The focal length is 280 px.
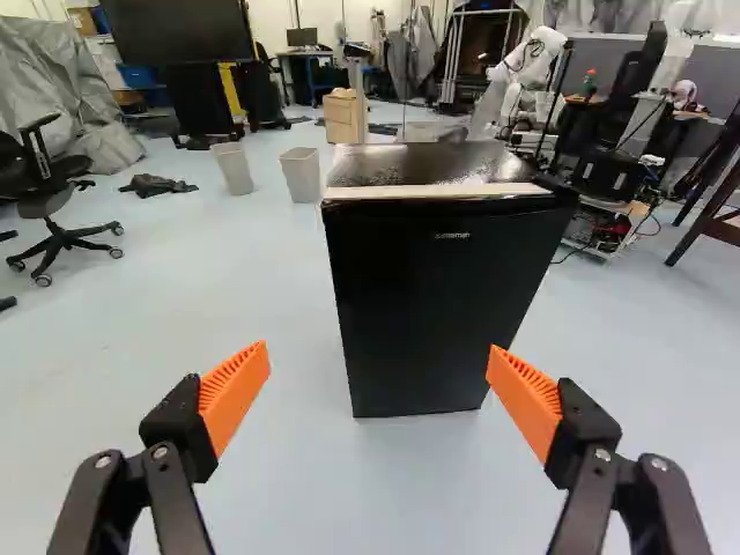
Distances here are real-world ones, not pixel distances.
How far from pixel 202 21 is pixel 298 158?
2.289m

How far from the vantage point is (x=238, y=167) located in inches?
89.20

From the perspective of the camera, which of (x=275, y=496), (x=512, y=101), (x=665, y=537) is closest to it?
(x=665, y=537)

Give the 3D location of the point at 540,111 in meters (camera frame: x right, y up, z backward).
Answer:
(1.301, 1.463, -2.230)

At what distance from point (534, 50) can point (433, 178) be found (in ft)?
7.468

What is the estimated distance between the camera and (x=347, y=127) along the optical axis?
10.834ft

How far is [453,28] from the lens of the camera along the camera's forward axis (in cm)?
420.2

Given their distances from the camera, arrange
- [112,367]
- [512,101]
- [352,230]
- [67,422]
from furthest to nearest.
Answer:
[512,101]
[112,367]
[67,422]
[352,230]

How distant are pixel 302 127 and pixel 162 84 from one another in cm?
207.8

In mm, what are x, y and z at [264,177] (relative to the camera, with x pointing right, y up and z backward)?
(-1196, 1147, -2796)

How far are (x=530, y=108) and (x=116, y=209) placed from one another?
12.010 feet

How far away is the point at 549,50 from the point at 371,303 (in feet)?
7.927

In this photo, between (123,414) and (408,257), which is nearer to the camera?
(408,257)

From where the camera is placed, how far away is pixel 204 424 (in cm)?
11.3

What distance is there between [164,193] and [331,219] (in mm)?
2971

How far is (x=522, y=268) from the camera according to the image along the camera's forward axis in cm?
58.0

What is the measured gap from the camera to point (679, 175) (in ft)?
6.797

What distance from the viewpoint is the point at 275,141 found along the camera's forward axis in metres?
3.964

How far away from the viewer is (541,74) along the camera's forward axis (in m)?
2.043

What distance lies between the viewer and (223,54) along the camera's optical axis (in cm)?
290.0

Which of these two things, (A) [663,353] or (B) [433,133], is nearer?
(A) [663,353]

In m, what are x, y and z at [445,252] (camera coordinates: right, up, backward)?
(0.126, 0.073, -0.540)

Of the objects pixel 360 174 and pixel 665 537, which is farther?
pixel 360 174
